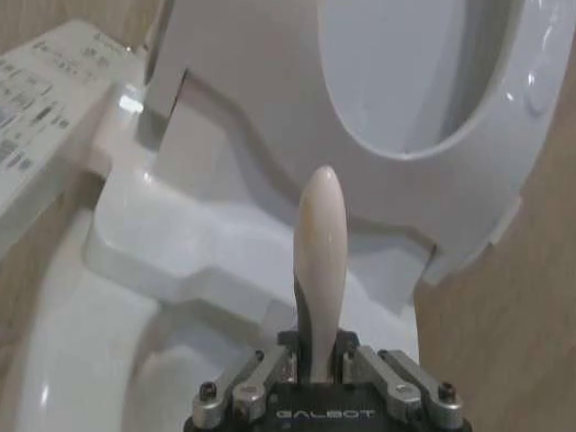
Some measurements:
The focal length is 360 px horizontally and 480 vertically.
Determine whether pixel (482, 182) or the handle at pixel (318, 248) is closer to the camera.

The handle at pixel (318, 248) is the nearer one.

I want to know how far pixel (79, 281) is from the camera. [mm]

Somewhere near 284 mm.

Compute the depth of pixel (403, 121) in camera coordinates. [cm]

I'd say 41.3 cm.

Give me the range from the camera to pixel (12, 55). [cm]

Its depth is about 28.3 cm.

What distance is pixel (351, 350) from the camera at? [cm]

16.2 cm from the camera.

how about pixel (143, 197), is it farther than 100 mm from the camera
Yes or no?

yes

